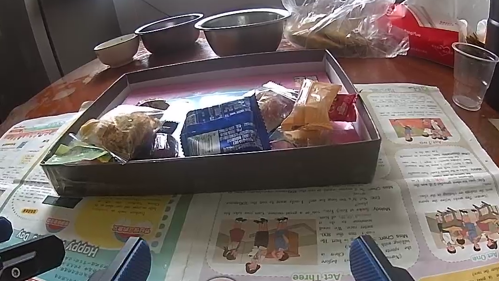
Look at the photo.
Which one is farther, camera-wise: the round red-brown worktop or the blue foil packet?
The round red-brown worktop
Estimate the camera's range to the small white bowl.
55.1 cm
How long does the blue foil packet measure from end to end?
6.7 cm
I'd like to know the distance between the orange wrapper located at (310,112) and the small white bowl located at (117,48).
52.6 cm
